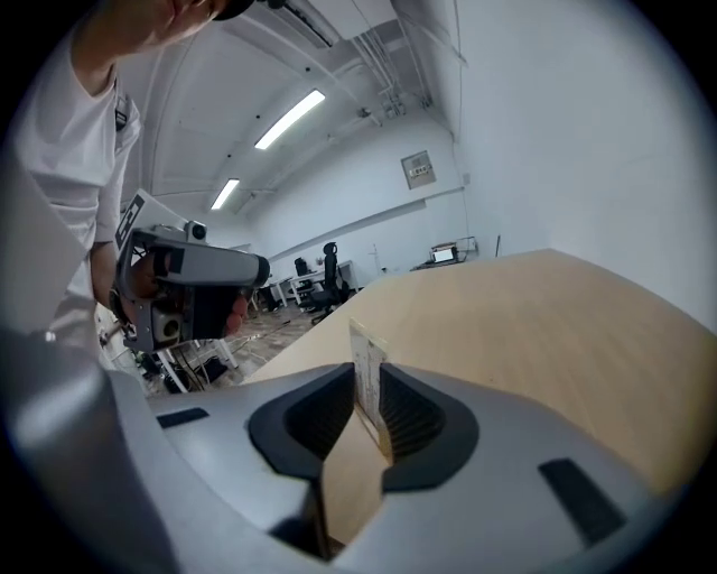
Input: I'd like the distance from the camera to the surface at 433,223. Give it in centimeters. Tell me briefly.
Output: Seen from the camera, the surface at 433,223 lies at a depth of 266.3 centimeters.
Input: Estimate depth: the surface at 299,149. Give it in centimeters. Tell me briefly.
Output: Looking through the camera, the surface at 299,149 is about 272.9 centimeters away.
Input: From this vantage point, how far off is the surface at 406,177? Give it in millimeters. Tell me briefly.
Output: From the lens, the surface at 406,177 is about 2530 millimeters away.
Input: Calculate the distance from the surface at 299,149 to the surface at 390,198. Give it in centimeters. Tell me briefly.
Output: Taking depth into account, the surface at 299,149 and the surface at 390,198 are 210.3 centimeters apart.
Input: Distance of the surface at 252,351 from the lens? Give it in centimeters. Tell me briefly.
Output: In camera coordinates, the surface at 252,351 has a depth of 236.4 centimeters.
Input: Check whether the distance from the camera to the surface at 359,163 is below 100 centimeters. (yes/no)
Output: no
